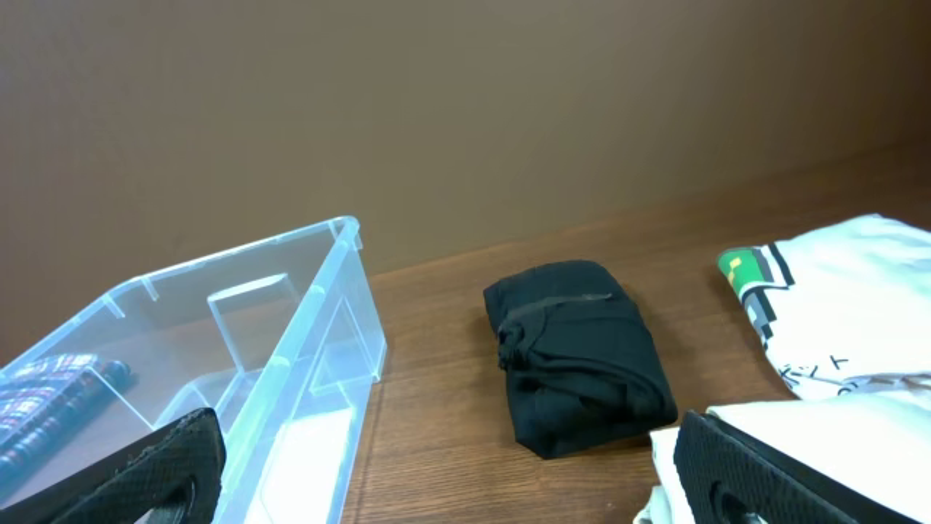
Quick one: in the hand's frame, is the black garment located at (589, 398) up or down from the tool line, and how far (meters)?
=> Shift 0.124 meters down.
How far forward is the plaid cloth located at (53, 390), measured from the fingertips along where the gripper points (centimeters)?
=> 22.0 centimeters.
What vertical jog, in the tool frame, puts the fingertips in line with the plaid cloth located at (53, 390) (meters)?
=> Move 0.177 meters down.
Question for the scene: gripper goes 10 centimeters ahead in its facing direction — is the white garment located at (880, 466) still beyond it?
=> no
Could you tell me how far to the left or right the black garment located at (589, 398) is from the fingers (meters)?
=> Something like 0.077 meters to the right.
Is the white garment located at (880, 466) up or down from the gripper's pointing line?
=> You'd move down.
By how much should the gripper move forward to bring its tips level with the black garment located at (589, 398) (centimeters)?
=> Approx. 15.4 centimeters.
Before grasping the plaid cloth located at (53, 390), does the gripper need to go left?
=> yes
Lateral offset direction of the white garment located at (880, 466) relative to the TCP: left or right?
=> Right.
